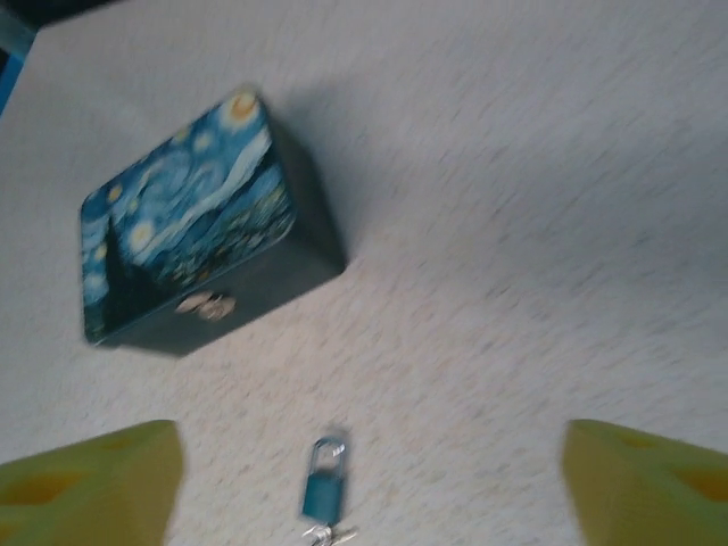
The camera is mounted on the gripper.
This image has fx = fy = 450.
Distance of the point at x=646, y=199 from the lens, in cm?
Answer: 24.8 cm
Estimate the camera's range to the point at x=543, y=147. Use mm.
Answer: 283 mm
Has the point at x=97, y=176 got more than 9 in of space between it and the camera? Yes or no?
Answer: yes
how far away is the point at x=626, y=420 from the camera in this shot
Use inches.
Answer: 8.7 in
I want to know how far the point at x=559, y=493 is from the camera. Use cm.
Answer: 22.3 cm
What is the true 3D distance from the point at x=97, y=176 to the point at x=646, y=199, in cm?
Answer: 51.4 cm
